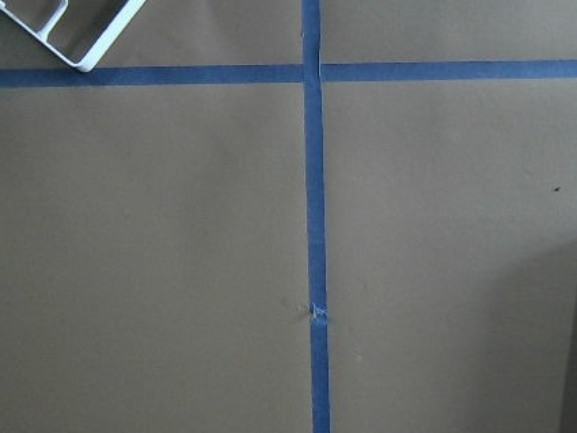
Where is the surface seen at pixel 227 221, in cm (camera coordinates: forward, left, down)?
(35.6, 3.4, 0.3)

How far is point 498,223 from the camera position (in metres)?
0.351

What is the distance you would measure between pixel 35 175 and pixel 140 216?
0.061m

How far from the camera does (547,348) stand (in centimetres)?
35.0

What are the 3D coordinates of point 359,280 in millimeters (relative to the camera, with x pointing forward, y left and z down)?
(353, -40, 36)

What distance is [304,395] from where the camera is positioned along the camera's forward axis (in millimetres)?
354

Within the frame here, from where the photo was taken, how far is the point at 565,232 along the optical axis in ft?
1.148

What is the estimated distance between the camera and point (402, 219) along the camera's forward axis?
0.353 m

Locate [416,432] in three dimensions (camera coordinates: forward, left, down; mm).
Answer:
(352, -73, 124)

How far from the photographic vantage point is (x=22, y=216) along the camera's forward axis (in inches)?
14.11

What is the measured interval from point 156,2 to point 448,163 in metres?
0.182

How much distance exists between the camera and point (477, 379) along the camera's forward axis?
1.152ft

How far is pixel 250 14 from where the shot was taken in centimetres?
35.6

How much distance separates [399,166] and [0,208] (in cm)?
22.1

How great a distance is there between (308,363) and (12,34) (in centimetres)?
24.1

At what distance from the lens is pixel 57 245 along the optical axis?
1.174 ft

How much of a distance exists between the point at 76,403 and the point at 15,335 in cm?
5.1

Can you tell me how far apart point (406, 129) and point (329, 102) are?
0.046 metres
